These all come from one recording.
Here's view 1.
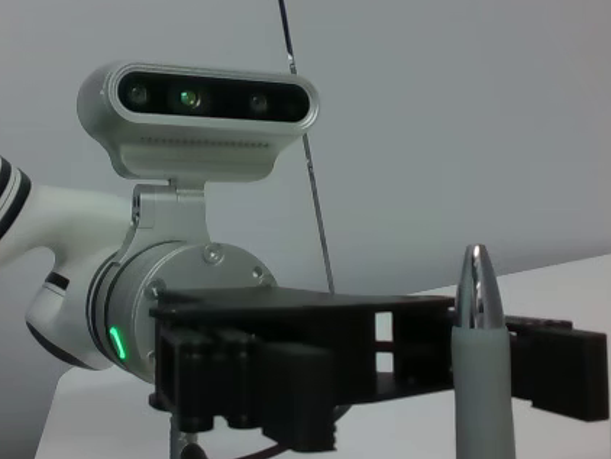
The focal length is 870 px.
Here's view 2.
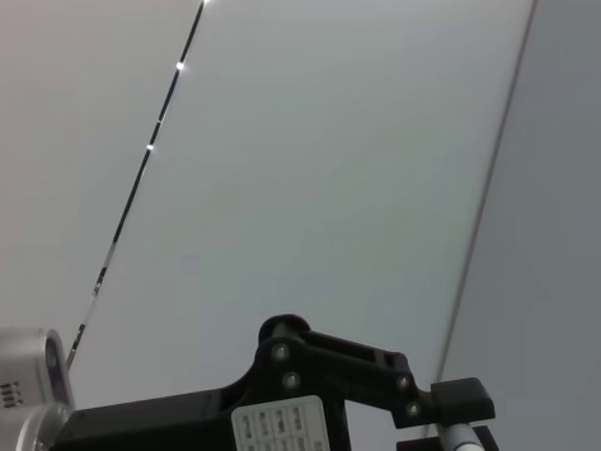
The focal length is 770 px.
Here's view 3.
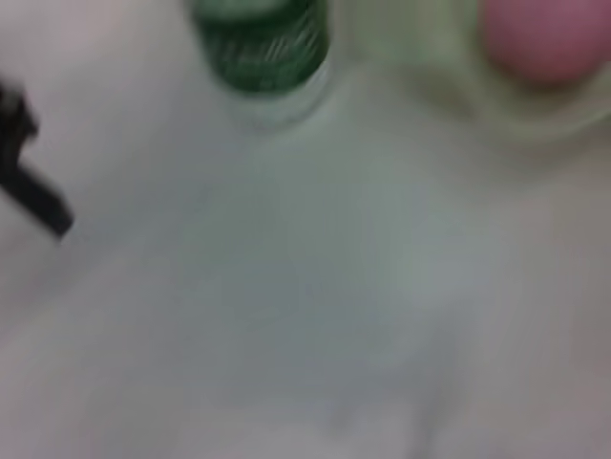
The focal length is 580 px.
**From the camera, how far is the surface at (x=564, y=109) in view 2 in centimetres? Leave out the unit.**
76.8

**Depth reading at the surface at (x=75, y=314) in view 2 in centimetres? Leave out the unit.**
67.3

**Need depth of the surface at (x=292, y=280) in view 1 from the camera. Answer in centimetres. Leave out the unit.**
79.5

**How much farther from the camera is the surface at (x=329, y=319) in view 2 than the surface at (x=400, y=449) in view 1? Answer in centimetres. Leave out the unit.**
21.9

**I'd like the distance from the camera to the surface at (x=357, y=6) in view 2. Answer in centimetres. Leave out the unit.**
81.2

